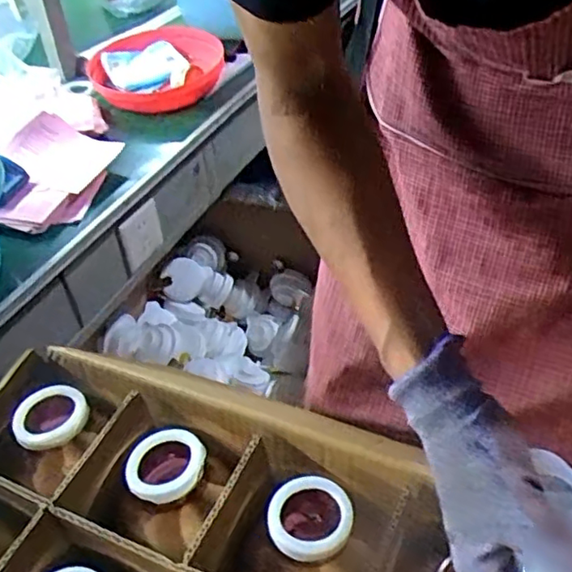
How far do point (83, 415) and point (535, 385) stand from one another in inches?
15.62

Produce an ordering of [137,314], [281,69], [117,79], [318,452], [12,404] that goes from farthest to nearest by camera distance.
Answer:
[137,314], [117,79], [12,404], [318,452], [281,69]

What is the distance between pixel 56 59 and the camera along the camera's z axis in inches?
43.00

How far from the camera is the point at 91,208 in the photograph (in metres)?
0.810

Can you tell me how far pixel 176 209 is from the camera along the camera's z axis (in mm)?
974

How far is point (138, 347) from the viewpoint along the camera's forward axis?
1.126 meters

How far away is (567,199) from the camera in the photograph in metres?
0.458

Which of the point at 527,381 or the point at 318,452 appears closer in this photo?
the point at 318,452

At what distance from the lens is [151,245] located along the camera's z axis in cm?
92.5

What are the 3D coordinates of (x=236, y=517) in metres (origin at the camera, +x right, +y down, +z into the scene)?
(-0.037, 0.171, 0.457)

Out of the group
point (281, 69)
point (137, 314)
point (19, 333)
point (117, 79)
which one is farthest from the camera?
point (137, 314)

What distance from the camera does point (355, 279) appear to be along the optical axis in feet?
1.212

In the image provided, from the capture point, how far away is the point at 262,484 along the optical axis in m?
0.474

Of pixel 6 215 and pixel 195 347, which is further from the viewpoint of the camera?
pixel 195 347

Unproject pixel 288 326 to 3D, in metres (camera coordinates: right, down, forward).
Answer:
(0.006, 0.078, 1.203)

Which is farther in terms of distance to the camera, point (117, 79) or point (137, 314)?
point (137, 314)

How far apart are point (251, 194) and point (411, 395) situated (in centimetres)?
96.4

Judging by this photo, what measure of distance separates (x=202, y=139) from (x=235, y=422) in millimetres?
622

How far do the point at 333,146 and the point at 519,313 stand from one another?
238mm

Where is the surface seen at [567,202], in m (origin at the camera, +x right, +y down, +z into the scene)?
(0.209, -0.062, 0.459)

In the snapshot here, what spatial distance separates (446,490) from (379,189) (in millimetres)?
184

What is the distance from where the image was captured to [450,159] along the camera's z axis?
1.569 ft

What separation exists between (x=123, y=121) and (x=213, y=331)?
1.396ft
